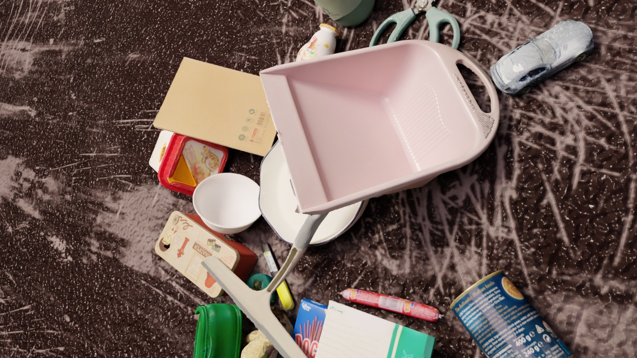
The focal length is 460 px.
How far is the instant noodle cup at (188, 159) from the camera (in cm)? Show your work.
Opposite edges: (152, 151), (223, 171)
Actual size: about 13.7 cm
Apparent size = sqrt((223 - 152)^2 + (171 - 151)^2) = 74 px
Depth = focal length * actual size / apparent size = 460 * 13.7 / 74 = 85.2 cm
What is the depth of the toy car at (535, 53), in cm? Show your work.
Opposite edges: (495, 85), (590, 28)
Actual size: about 13.9 cm
Apparent size = sqrt((590 - 495)^2 + (85 - 28)^2) = 111 px
Depth = focal length * actual size / apparent size = 460 * 13.9 / 111 = 57.6 cm
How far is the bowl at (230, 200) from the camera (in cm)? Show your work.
Opposite edges: (192, 203), (258, 203)
Actual size: about 11.3 cm
Apparent size = 258 - 192 = 66 px
Depth = focal length * actual size / apparent size = 460 * 11.3 / 66 = 78.8 cm
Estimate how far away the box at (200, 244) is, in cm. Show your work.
Opposite edges: (164, 226), (246, 279)
Actual size: about 16.9 cm
Apparent size = sqrt((246 - 164)^2 + (279 - 226)^2) = 98 px
Depth = focal length * actual size / apparent size = 460 * 16.9 / 98 = 79.3 cm
